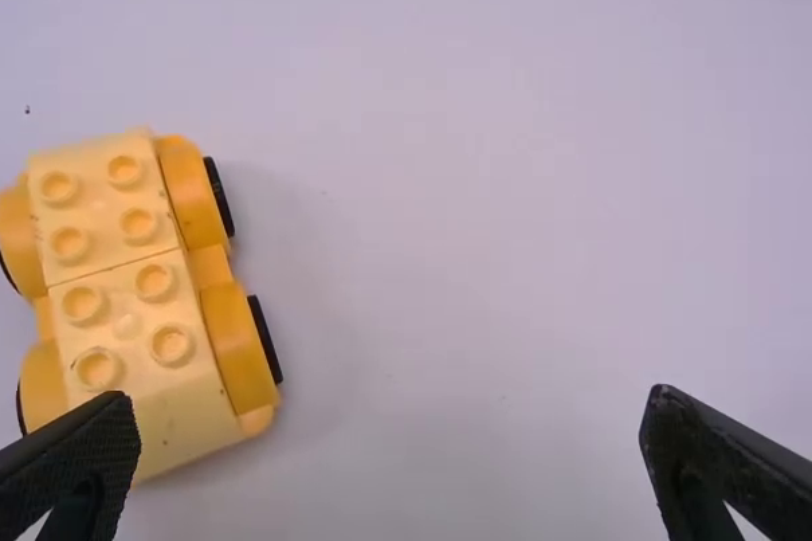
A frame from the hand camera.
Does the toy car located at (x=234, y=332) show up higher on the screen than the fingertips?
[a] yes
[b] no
a
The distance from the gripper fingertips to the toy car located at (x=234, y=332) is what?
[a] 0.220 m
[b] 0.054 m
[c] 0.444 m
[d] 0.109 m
b
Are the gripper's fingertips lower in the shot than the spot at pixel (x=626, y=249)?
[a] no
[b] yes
b
